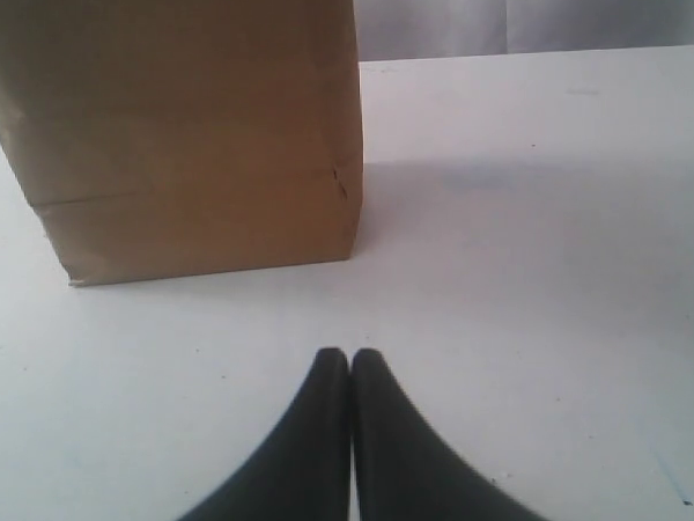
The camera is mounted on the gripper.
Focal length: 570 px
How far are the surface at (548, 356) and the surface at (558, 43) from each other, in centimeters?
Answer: 53.1 cm
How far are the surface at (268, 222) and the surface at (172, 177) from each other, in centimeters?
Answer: 6.6 cm
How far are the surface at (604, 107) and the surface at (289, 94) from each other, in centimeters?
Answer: 35.8 cm
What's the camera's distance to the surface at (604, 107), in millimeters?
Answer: 533 mm
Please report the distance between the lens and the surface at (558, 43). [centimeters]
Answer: 71.3 cm
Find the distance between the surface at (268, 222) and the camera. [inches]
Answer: 14.6 in
